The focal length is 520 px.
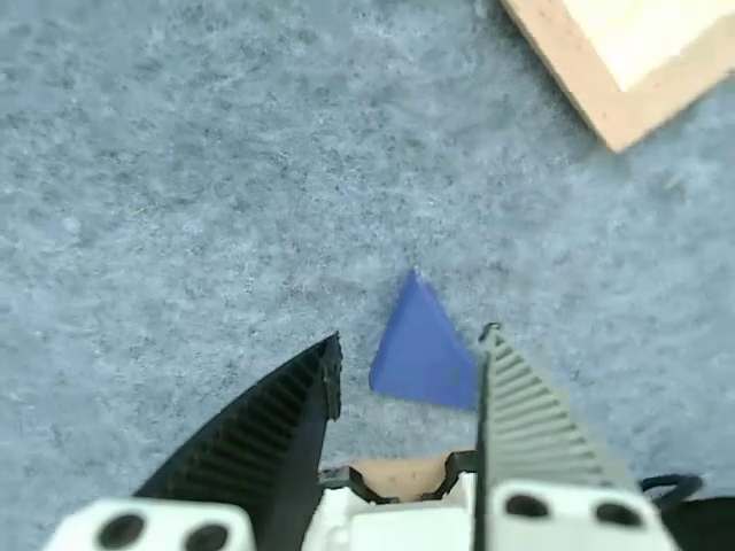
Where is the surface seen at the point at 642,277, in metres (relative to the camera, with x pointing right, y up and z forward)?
(0.083, 0.000, 0.156)

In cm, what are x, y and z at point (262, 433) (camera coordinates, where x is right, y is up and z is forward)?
(-1.9, -2.9, 9.7)

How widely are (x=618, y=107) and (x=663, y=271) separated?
0.188ft

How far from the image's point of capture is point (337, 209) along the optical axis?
146mm

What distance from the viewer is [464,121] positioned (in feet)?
0.437

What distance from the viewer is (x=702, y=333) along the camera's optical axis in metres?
0.166

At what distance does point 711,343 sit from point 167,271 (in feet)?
0.572

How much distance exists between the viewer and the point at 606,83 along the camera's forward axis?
0.396 ft

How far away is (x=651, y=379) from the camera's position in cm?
17.7

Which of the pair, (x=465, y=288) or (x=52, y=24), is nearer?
(x=52, y=24)

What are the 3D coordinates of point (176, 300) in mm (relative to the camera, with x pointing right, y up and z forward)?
(-60, -7, 164)

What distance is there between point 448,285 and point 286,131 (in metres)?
0.065

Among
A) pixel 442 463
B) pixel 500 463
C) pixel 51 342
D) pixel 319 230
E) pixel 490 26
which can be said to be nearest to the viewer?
pixel 500 463

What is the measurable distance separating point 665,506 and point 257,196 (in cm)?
20.3

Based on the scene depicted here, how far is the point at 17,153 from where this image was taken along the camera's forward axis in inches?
5.53

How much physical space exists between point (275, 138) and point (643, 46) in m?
0.092

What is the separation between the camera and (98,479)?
20.8 centimetres

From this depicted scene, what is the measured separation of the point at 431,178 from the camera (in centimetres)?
14.1

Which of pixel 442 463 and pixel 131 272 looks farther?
pixel 442 463

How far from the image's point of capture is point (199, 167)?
14.1cm

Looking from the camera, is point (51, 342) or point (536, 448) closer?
point (536, 448)

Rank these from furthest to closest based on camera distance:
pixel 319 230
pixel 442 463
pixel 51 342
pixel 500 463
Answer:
1. pixel 442 463
2. pixel 51 342
3. pixel 319 230
4. pixel 500 463

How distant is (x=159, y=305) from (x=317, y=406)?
0.077m
